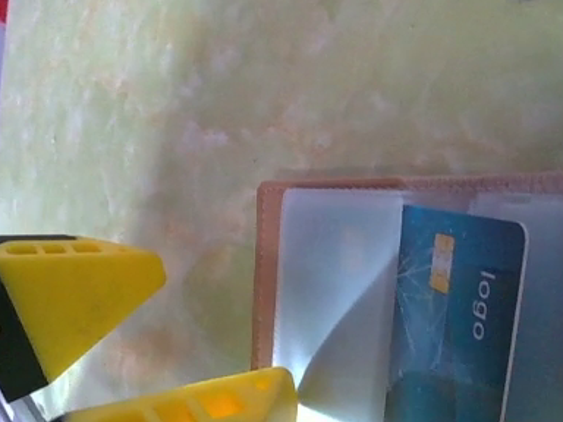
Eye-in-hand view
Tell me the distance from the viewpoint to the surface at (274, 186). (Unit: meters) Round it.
0.19 meters

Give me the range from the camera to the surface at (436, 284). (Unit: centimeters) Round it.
11 centimeters

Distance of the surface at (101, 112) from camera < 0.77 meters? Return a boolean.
true

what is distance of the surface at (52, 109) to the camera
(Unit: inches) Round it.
16 inches

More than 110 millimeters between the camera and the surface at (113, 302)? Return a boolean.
true

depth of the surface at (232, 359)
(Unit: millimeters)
204 millimeters

